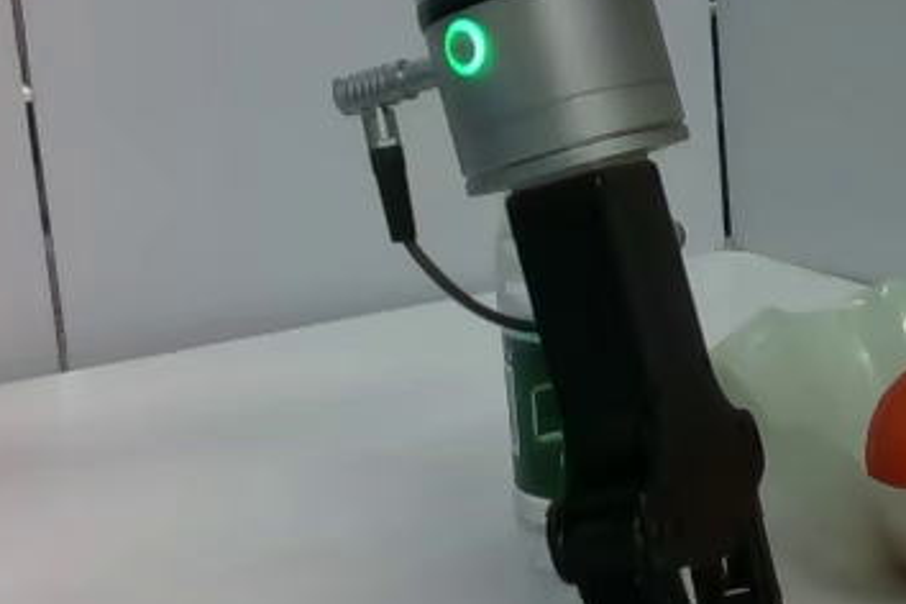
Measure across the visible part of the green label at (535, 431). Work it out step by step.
Real size ≈ 5.3 cm
Opposite edges: (529, 340), (541, 498)
Size in the image = √((541 − 529)² + (498 − 340)²) = 158 px
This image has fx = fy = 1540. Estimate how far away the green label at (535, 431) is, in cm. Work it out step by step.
Depth = focal length × real size / size in the image = 1540 × 5.3 / 158 = 51.7 cm
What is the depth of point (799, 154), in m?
0.948
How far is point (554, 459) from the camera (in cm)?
50.9
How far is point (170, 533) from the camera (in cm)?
59.0
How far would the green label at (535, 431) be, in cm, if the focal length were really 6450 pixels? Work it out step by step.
Depth = focal length × real size / size in the image = 6450 × 5.3 / 158 = 216.4 cm
